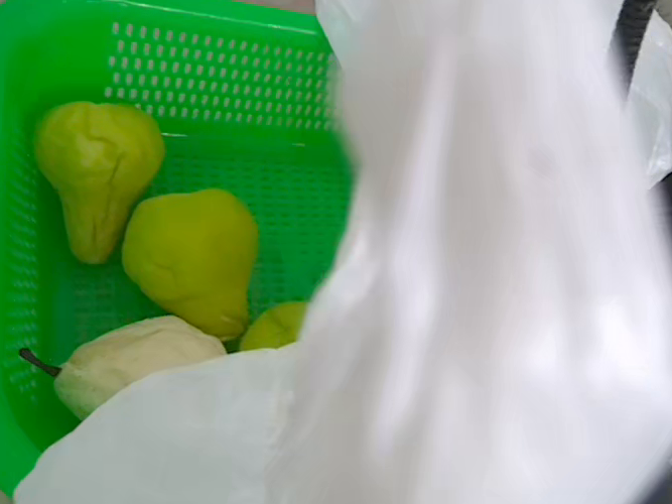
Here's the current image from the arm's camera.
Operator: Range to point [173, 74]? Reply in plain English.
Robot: Estimated at 17.4 inches.
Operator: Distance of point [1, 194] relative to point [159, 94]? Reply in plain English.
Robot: ~5.3 inches
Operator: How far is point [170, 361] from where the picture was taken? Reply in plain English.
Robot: Maybe 14.3 inches.
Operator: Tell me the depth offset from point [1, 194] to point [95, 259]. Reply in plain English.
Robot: Depth difference is 2.7 inches.
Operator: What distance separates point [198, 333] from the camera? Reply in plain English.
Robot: Depth: 15.1 inches.
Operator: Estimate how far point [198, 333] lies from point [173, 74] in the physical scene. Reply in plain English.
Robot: 6.2 inches or so.
